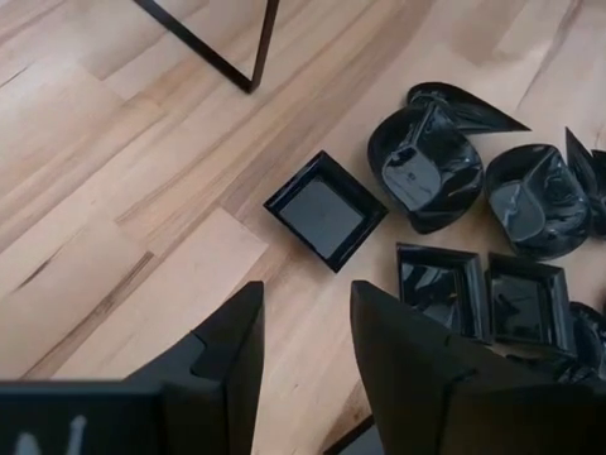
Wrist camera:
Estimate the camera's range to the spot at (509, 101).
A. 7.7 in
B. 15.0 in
B.
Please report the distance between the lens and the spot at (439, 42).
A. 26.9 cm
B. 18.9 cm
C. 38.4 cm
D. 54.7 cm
C.
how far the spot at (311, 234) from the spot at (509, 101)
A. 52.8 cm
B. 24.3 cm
B.
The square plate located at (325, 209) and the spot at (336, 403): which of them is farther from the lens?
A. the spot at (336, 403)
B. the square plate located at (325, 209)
B.
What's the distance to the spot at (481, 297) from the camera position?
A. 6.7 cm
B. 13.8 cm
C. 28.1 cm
C.
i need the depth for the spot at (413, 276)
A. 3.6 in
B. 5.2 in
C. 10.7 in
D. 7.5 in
C.
